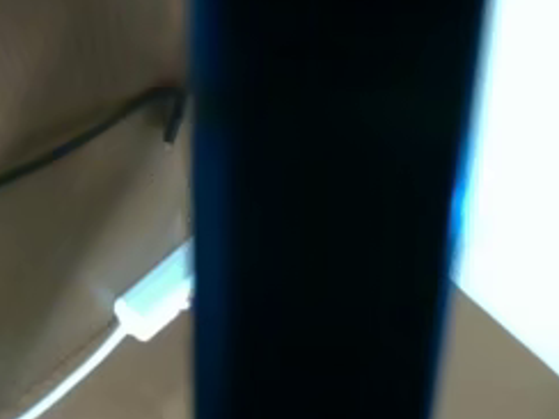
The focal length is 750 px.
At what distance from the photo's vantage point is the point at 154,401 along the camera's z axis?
2.965 ft

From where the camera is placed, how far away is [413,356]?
0.157ft

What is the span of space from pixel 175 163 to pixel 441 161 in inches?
15.64

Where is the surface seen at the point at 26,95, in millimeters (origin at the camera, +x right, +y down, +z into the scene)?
(-96, -43, 287)

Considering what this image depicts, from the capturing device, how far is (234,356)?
4.9 cm

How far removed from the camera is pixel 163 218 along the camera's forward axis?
48.7cm

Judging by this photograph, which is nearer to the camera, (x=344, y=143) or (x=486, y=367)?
(x=344, y=143)

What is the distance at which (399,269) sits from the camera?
1.84 inches

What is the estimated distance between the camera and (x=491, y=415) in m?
0.946

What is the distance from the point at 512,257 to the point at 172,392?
45.3cm

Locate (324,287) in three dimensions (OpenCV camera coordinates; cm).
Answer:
(0.3, 0.5, 4.7)

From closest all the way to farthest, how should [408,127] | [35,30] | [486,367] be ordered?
[408,127]
[35,30]
[486,367]

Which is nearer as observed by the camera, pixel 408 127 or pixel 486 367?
pixel 408 127

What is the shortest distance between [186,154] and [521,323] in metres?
0.670

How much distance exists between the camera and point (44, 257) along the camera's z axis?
0.395m

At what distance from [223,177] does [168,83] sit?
32.5 centimetres

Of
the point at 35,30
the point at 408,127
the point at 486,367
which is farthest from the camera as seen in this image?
the point at 486,367

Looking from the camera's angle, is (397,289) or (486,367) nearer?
(397,289)

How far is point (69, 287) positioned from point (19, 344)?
49mm

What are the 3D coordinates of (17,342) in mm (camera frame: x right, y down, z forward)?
(-160, 81, 447)

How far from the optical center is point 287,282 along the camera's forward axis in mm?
48

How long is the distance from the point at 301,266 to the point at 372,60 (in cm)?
1.3

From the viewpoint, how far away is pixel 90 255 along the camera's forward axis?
44.0cm
